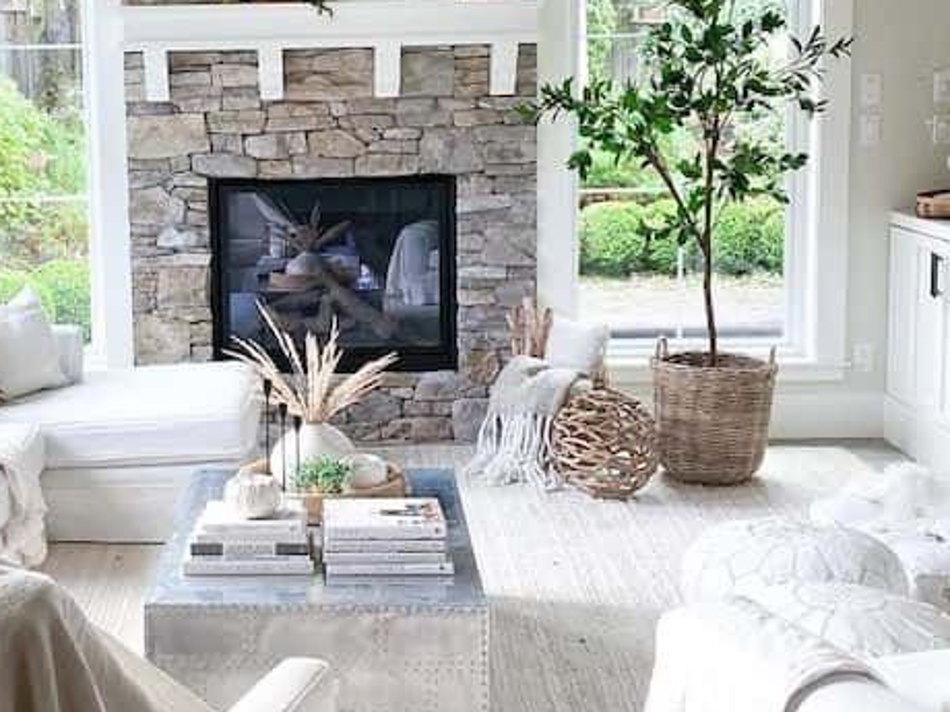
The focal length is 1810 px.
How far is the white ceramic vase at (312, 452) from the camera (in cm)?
456.2
